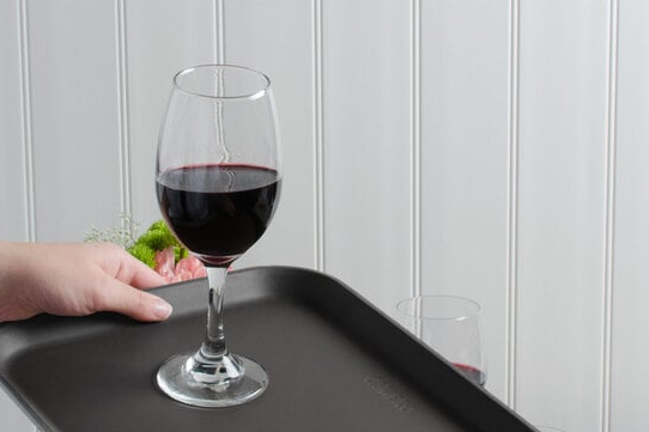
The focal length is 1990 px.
1. The second wine glass at column 218, row 208 — how wide is it in reality? Roughly is fine.
~7 cm.
2. What's the camera depth reading for the second wine glass at column 218, row 208? Roughly is fine.
~122 cm.
